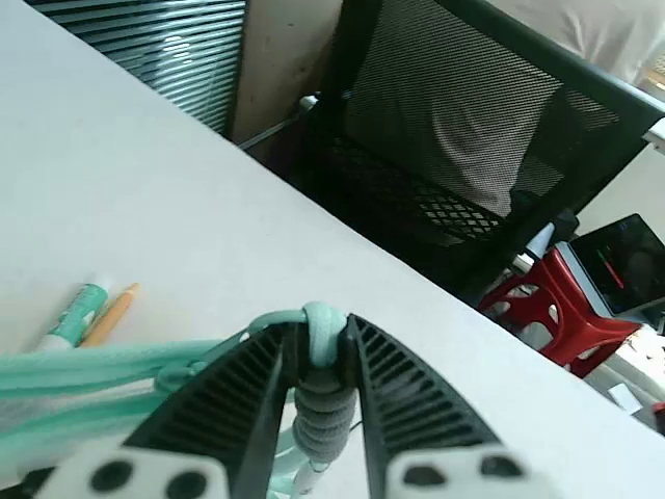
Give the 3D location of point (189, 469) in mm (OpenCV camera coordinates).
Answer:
(-24, 34, 74)

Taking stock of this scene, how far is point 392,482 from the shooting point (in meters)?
0.075

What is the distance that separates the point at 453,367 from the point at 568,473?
14.2cm

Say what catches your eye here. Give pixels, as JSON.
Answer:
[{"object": "black mesh chair", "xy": [468, 156]}, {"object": "red stool", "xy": [546, 301]}]

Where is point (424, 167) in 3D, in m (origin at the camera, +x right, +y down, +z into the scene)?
(0.150, -0.152, 0.867)

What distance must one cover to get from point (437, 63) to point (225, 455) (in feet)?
2.524

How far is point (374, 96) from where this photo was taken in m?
0.836

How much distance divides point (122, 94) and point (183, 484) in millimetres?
558

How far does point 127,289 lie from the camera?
0.377m

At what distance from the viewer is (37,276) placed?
35.5cm

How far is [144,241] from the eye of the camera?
41.6 centimetres

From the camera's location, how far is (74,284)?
1.190ft

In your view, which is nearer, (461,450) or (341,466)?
(461,450)

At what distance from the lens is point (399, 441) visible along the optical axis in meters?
0.087

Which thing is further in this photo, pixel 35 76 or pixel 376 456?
pixel 35 76

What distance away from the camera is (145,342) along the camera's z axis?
354 mm

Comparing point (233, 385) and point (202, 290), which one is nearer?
point (233, 385)

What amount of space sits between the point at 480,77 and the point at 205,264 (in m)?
0.541
